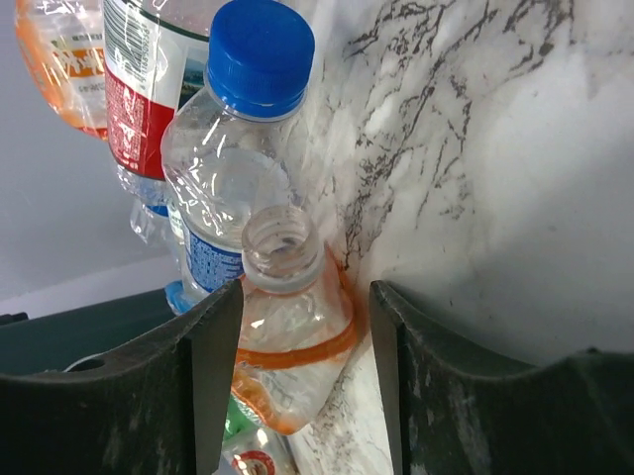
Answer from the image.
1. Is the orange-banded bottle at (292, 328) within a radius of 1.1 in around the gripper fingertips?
Yes
